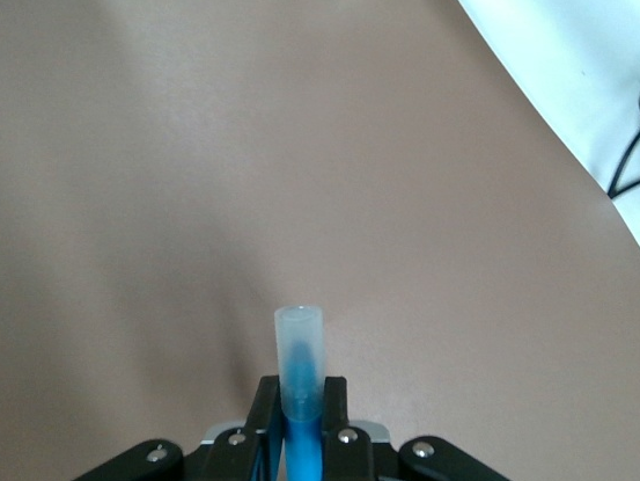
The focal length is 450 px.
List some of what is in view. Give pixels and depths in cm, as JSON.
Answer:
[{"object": "blue marker", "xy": [301, 422], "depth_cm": 14.3}]

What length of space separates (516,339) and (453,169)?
0.516 feet

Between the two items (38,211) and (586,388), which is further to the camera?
(38,211)

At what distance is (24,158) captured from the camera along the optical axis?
401mm

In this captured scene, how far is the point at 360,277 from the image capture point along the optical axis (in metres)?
0.378

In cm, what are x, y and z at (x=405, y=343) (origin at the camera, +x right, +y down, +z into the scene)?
(7.0, 8.4, 36.3)

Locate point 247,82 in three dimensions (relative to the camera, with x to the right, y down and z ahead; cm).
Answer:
(-6.9, -15.0, 42.6)

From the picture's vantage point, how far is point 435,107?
423mm

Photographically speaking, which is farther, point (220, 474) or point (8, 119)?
point (8, 119)

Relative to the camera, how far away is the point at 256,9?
0.448 metres

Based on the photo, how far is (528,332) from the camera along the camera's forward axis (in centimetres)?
36.8

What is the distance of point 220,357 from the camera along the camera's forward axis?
358mm

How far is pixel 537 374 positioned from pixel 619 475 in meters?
0.093

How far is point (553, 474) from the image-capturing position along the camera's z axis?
33.8 cm

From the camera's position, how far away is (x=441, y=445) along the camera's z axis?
0.357 feet

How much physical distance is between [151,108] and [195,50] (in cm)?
7.3

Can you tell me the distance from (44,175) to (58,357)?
0.521 ft
